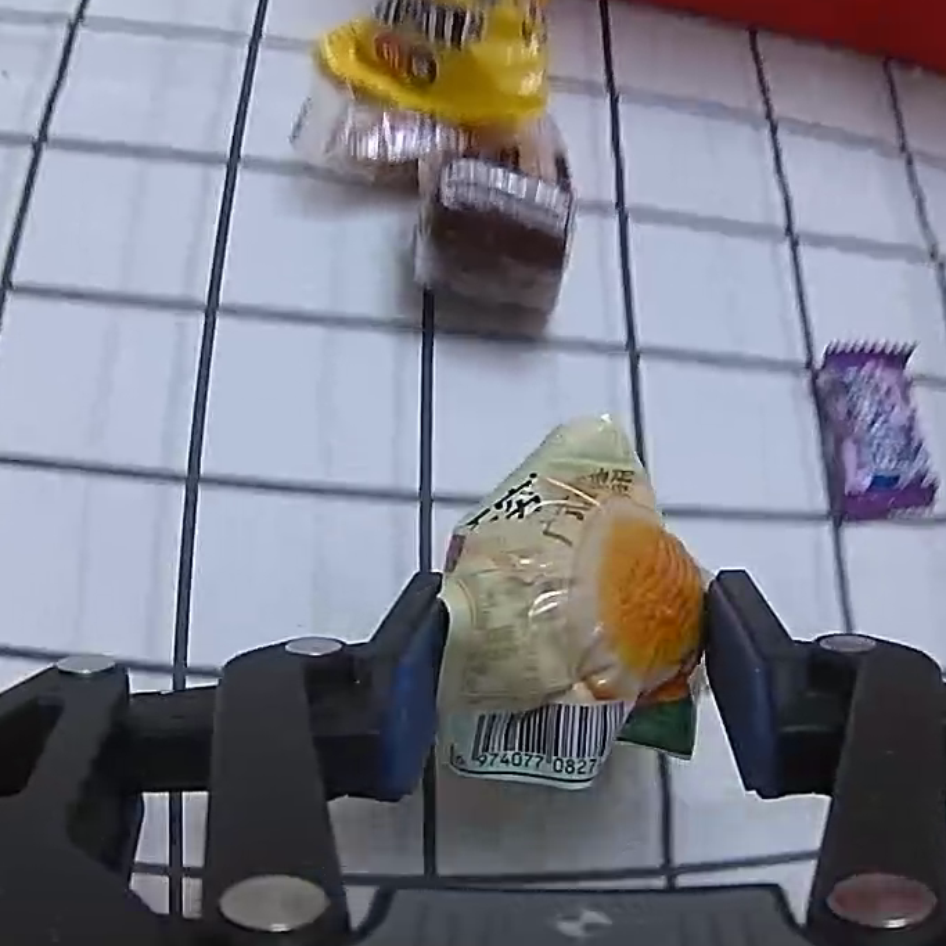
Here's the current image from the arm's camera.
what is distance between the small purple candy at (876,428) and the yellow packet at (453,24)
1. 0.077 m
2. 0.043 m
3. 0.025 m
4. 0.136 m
4
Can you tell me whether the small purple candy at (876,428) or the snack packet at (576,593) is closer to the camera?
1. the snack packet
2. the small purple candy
1
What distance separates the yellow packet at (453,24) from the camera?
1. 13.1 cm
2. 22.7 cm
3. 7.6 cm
2
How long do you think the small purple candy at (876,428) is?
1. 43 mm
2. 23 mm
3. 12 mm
1
